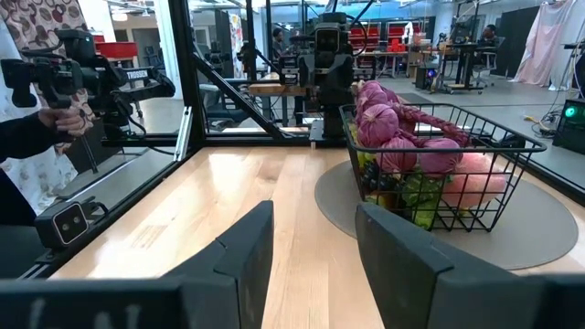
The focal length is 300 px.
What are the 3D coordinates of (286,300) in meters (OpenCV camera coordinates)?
(-0.006, 0.136, 0.300)

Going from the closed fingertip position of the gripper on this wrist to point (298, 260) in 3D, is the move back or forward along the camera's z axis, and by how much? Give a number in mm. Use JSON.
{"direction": "forward", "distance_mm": 246}

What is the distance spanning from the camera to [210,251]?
68mm

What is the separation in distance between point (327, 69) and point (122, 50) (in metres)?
3.562

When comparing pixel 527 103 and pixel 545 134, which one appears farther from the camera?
pixel 527 103

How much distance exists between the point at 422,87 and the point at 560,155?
272.7 cm

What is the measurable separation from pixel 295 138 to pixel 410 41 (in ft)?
17.026

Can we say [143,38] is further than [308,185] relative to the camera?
Yes

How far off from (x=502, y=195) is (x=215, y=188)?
0.462 meters

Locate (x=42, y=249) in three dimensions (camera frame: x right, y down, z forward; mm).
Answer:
(-345, 116, 406)

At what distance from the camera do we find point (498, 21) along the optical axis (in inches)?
206.52

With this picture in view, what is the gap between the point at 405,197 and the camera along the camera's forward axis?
15.88 inches

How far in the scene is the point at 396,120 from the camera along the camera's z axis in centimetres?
40.6

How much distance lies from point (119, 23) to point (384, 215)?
5393 millimetres

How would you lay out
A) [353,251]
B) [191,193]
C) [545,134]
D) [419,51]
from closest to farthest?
[353,251] → [191,193] → [545,134] → [419,51]

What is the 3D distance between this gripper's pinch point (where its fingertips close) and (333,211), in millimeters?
357

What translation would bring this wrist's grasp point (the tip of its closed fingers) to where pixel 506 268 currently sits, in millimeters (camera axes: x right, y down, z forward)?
(231, 98, 223)

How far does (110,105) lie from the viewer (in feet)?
2.318

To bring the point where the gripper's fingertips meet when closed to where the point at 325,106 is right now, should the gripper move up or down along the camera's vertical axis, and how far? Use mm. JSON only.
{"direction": "up", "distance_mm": 159}

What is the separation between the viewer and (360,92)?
51.9 centimetres

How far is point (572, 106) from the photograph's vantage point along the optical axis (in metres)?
2.996

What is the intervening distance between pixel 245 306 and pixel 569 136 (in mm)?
4098

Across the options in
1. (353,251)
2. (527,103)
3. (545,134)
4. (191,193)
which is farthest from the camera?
(527,103)

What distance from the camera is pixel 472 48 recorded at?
16.594 ft

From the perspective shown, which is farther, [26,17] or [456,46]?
[456,46]

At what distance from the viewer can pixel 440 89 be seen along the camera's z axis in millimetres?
5194

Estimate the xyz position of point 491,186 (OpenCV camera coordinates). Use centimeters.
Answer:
(25.6, 2.8, 38.1)
